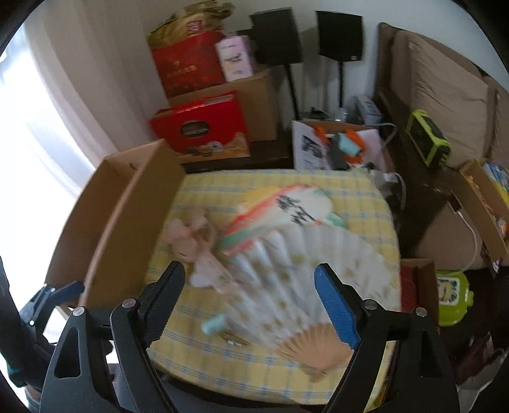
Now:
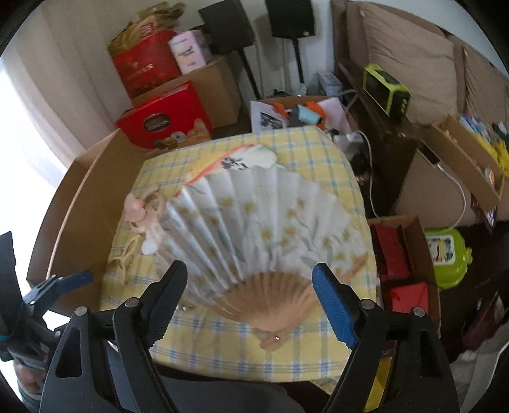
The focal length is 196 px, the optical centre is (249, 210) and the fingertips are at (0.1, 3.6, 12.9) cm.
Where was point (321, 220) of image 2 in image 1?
[370, 279]
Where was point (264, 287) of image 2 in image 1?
[320, 335]
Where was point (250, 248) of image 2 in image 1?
[315, 303]
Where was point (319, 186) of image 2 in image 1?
[372, 247]
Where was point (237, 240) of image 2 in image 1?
[306, 296]
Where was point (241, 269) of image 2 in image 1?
[306, 321]
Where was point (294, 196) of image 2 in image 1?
[353, 257]
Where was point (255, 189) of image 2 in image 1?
[322, 247]
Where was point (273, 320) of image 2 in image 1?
[322, 359]
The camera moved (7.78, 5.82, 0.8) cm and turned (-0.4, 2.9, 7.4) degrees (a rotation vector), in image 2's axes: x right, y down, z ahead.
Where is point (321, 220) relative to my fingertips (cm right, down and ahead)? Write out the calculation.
In image 1: (370, 279)
Lens distortion: too large to triangulate
Depth ≈ 21.5 cm
Right of the camera ≈ 8.2 cm
Down from the camera ≈ 1.1 cm
Offset = (right, down, depth) − fingertips = (8.2, 1.1, 21.5) − (0.1, 3.6, 12.9) = (8.1, -2.5, 8.6) cm
Would closing now pinch that exact spot? no
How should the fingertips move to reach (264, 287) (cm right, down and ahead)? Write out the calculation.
In image 1: (320, 335)
Lens distortion: too large to triangulate
Depth ≈ 18.1 cm
Right of the camera ≈ 1.4 cm
Down from the camera ≈ 7.5 cm
Offset = (right, down, depth) − fingertips = (1.4, 7.5, 18.1) − (0.1, 3.6, 12.9) = (1.3, 3.9, 5.2) cm
Would closing now pinch that exact spot? no
